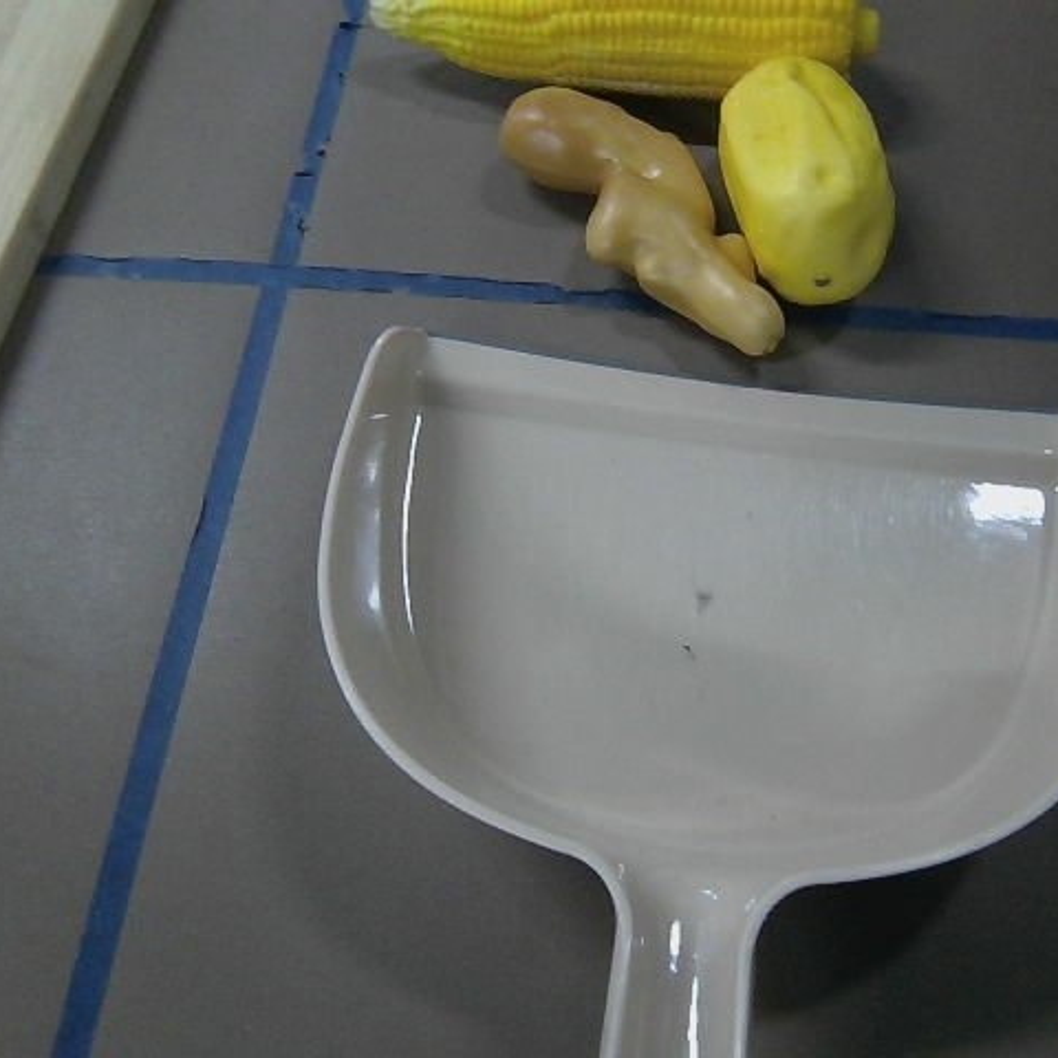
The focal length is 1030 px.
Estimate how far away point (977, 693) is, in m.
0.308
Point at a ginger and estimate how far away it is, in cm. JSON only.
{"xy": [576, 142], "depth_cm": 35.9}
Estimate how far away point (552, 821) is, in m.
0.282
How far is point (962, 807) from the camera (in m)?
0.288
